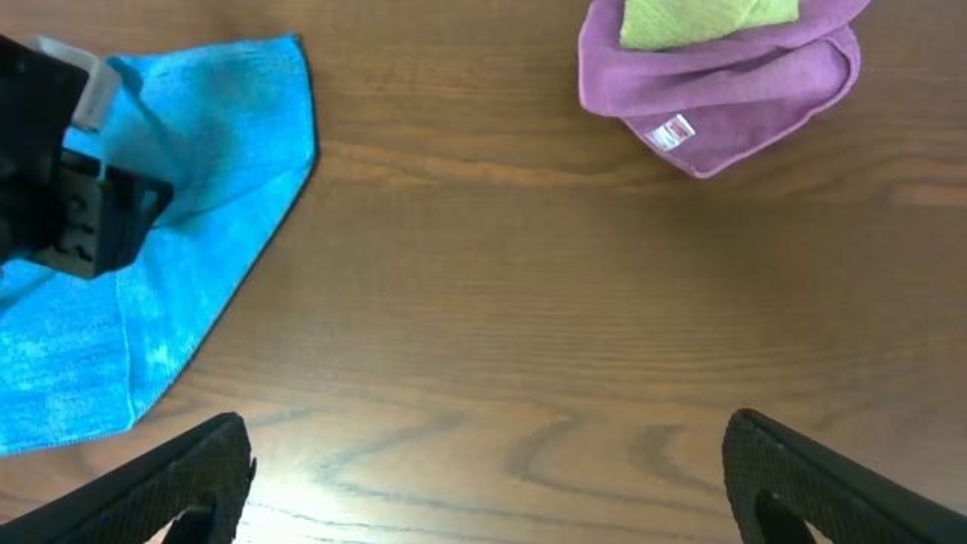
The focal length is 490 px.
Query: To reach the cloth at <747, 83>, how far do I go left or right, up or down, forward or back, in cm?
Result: That's 20.4 centimetres to the right, 4.6 centimetres up and 33.1 centimetres forward.
